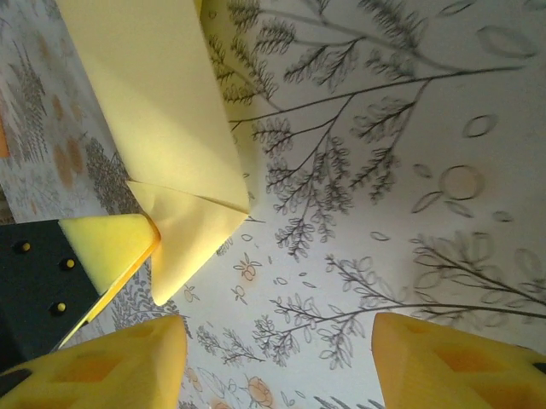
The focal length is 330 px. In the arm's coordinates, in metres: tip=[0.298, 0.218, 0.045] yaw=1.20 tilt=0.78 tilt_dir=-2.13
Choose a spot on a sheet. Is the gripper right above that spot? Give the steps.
Sheet: pixel (153, 102)
Going straight down, the gripper lands at: (342, 286)
Gap right in the picture ≈ -0.088 m
Gap up in the picture ≈ 0.061 m
Picture right, in the arm's axes = (cos(yaw), sin(yaw)) = (cos(1.20), sin(1.20)) = (0.362, 0.932)
Picture up, in the arm's axes = (-sin(yaw), cos(yaw)) = (-0.932, 0.362)
Move = gap right · picture right + gap up · picture up = -0.088 · (0.362, 0.932) + 0.061 · (-0.932, 0.362) = (-0.089, -0.060) m
New position = tip + move = (0.298, 0.218) + (-0.089, -0.060) = (0.209, 0.158) m
Distance to move = √((-0.089)² + (-0.060)²) = 0.107 m
Lined up (within 0.02 m)? 0.107 ≥ 0.02, so no
